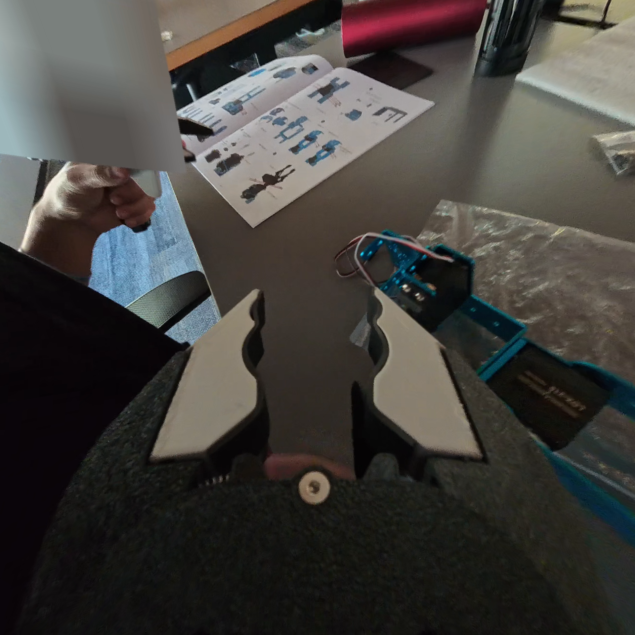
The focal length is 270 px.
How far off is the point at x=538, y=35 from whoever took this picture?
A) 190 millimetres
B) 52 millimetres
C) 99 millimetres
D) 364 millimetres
D) 364 millimetres
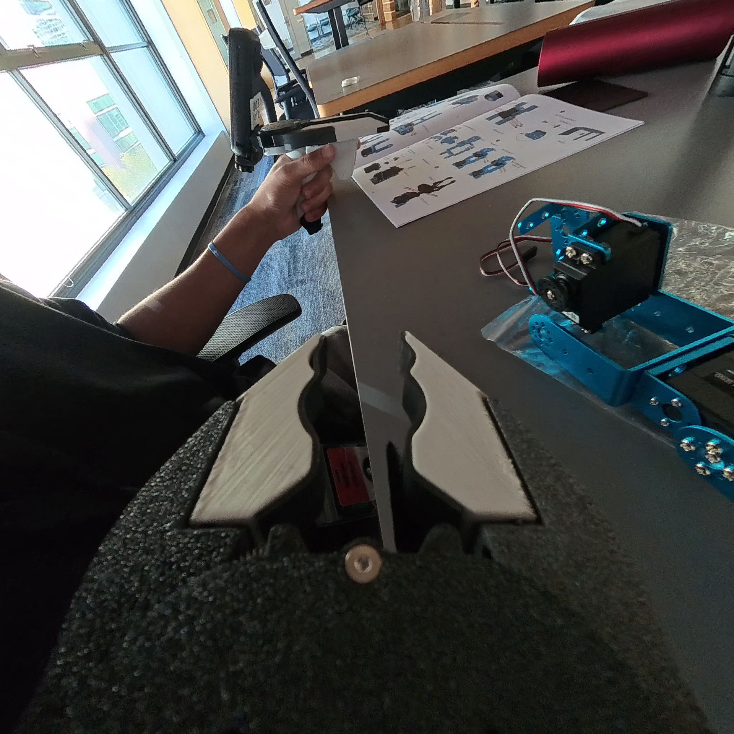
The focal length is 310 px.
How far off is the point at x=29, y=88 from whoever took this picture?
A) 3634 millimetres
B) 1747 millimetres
B) 1747 millimetres
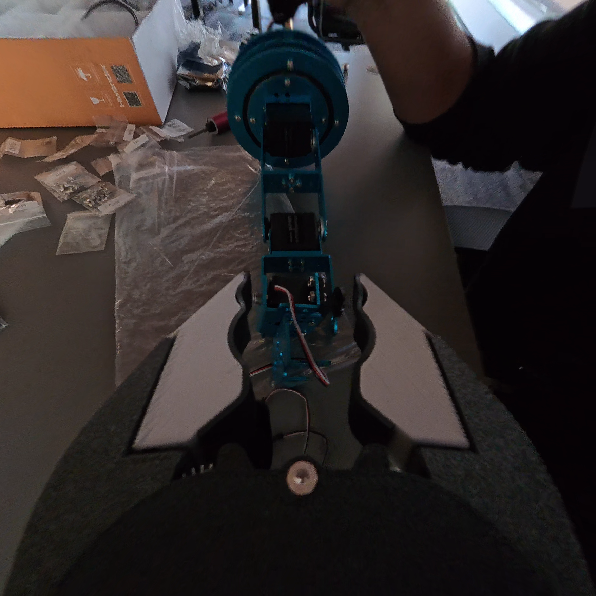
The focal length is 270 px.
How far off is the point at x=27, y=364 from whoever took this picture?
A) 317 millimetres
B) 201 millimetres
B) 201 millimetres
